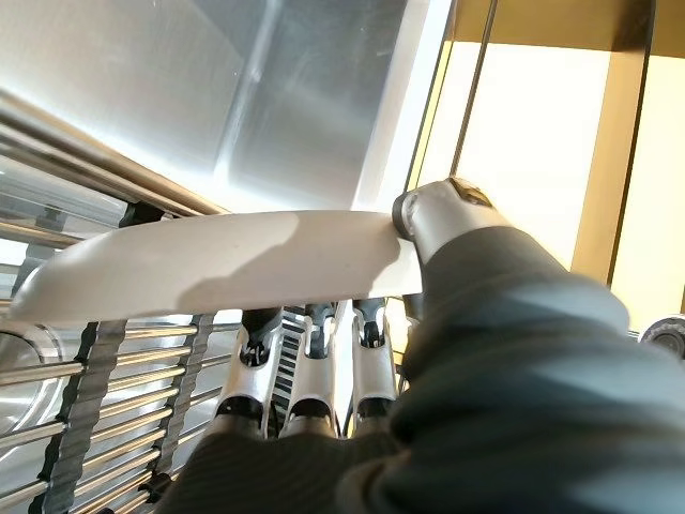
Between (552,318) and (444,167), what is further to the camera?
(444,167)

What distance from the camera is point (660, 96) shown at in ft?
1.657

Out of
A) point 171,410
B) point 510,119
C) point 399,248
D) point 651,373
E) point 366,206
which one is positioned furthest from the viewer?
point 510,119

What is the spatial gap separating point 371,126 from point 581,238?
35.4 cm

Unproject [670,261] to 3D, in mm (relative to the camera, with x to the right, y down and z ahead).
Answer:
(471, -2, 466)

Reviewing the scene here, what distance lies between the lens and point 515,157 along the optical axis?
20.85 inches

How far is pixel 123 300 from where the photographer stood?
10.1 cm

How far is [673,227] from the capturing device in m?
0.471

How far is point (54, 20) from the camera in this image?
25.1 centimetres

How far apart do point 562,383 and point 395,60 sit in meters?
0.441

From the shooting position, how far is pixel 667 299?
45.9 cm

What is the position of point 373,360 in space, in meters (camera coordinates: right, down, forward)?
(0.011, 0.034, 0.114)

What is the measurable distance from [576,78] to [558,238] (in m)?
0.269

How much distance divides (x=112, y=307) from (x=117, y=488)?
17.8 centimetres

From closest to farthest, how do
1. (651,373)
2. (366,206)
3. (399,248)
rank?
1. (651,373)
2. (399,248)
3. (366,206)

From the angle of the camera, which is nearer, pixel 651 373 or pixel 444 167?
pixel 651 373

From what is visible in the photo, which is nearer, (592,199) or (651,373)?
(651,373)

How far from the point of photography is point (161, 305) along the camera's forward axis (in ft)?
0.326

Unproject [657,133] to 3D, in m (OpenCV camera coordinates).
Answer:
(0.485, -0.199, 0.498)

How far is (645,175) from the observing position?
0.493m

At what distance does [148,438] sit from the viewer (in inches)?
8.85

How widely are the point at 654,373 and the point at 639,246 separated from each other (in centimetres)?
59.2

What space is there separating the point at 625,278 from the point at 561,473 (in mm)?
587
